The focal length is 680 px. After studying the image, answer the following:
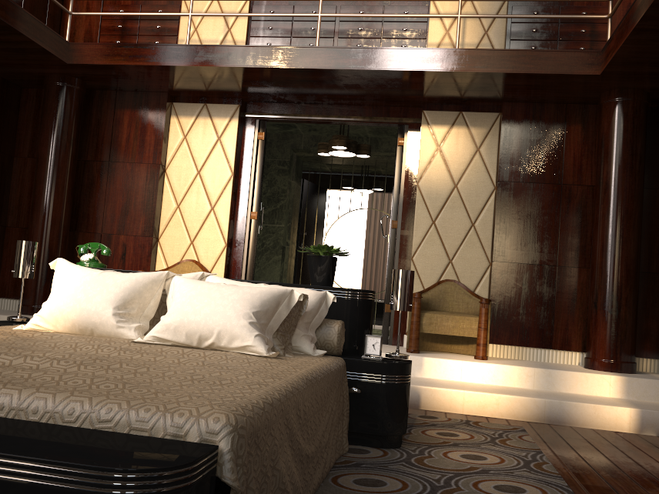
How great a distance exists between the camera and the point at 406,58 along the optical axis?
4711 mm

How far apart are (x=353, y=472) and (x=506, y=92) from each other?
136 inches

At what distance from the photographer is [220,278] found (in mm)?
3042

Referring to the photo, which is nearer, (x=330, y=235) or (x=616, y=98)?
(x=616, y=98)

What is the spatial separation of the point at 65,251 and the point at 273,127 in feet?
8.28

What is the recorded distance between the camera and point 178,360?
1.97 metres

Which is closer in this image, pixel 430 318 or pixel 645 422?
pixel 645 422

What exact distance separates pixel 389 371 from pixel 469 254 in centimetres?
260

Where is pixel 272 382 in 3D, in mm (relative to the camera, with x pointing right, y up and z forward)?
(-148, -352, 1775)

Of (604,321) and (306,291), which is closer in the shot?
(306,291)

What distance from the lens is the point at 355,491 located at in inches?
85.4

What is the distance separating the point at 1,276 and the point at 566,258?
4.58 metres

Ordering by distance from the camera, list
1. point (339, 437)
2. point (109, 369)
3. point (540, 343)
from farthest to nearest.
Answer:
point (540, 343), point (339, 437), point (109, 369)

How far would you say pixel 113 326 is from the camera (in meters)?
2.50

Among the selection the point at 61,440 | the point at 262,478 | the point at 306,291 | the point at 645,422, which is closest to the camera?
the point at 61,440

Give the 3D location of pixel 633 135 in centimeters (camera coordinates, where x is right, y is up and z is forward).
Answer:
(206, 75, 471)

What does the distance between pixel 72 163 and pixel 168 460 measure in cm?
484

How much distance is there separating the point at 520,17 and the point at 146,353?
371 cm

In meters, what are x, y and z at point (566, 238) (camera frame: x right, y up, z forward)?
(1.74, 0.06, 5.09)

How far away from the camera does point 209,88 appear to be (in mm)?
5446

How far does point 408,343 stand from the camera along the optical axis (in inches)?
190

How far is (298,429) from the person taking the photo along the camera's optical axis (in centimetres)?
180

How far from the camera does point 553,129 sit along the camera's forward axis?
517 cm
